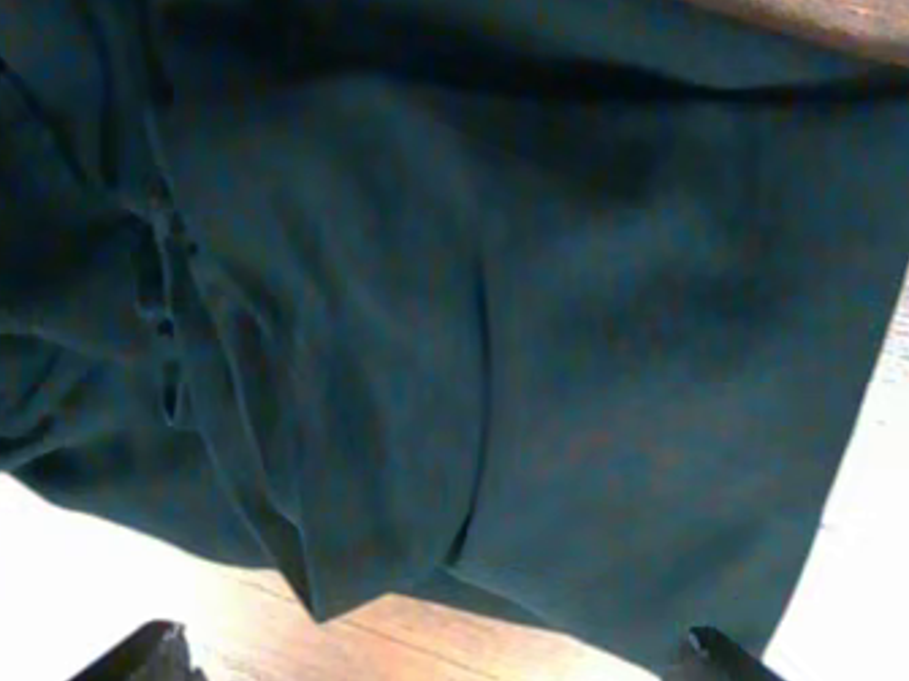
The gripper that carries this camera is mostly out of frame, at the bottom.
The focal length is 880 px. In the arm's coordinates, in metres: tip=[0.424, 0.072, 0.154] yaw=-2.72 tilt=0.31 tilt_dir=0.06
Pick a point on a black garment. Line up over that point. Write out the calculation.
Black garment: pixel (245, 212)
Where the gripper would land: (580, 330)
Error right in the image ≈ -0.083 m
Error up in the image ≈ 0.026 m
Image right, in the arm's axes = (cos(yaw), sin(yaw)) = (cos(-2.72), sin(-2.72)) = (-0.912, -0.409)
Image up, in the arm's axes = (-sin(yaw), cos(yaw)) = (0.409, -0.912)
Move = error right × image right + error up × image up = -0.083 × (-0.912, -0.409) + 0.026 × (0.409, -0.912) = (0.086, 0.010) m
Target = tip + move = (0.424, 0.072) + (0.086, 0.010) = (0.510, 0.082) m
Length of the move = √(0.086² + 0.010²) = 0.087 m
Lined up to begin with (within 0.02 m)? 0.087 ≥ 0.02, so no
